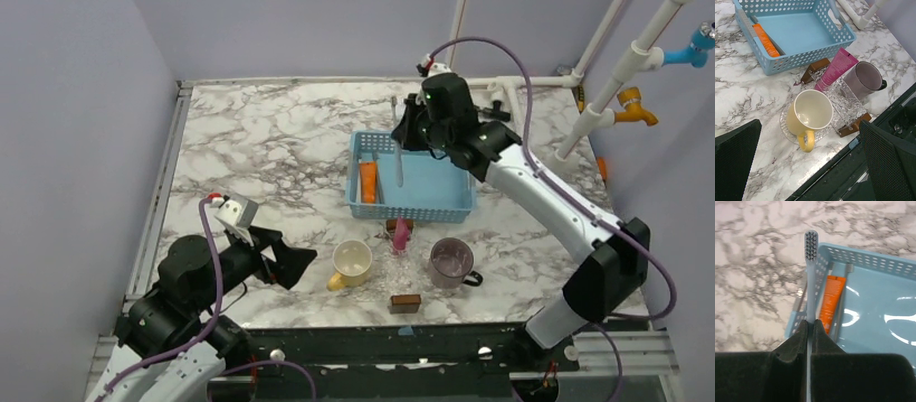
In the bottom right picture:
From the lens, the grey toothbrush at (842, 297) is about 365 mm away.
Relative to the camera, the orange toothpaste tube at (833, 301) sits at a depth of 359 mm.
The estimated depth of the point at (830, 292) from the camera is 367 mm.
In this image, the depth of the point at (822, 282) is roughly 386 mm.
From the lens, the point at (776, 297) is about 440 mm away.
